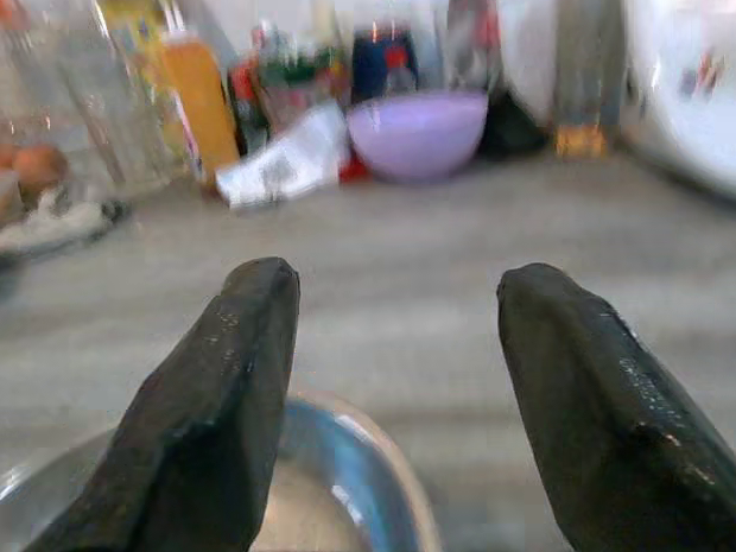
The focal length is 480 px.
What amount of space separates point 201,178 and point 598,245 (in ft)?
1.27

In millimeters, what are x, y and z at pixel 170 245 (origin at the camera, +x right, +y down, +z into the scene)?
(-167, -26, 407)

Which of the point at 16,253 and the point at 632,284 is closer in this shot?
the point at 632,284

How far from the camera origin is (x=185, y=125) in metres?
0.48

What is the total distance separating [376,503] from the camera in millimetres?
152

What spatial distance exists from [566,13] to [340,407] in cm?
48.1

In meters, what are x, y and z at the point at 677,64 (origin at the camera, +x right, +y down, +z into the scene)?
(0.212, -0.145, 0.325)

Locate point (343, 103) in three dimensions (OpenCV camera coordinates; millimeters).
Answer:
(-27, -191, 532)

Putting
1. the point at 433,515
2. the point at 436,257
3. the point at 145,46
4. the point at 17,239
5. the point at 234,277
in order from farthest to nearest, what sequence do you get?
the point at 145,46 → the point at 17,239 → the point at 436,257 → the point at 433,515 → the point at 234,277

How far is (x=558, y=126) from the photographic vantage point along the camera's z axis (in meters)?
0.51

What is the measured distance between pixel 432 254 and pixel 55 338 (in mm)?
239

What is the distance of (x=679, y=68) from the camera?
0.33 m

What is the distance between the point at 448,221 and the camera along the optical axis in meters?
0.38

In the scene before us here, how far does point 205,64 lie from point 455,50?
267 mm

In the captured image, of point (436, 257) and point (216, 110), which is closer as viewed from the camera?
point (436, 257)

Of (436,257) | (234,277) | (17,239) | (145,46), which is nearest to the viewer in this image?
(234,277)

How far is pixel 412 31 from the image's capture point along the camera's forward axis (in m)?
0.55

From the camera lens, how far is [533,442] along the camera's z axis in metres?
0.09

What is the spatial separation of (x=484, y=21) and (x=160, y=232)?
1.284 ft

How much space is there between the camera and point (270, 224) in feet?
1.38

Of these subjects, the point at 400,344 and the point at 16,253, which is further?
the point at 16,253

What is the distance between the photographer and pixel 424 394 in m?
0.21

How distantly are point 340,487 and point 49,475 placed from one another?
10.6cm
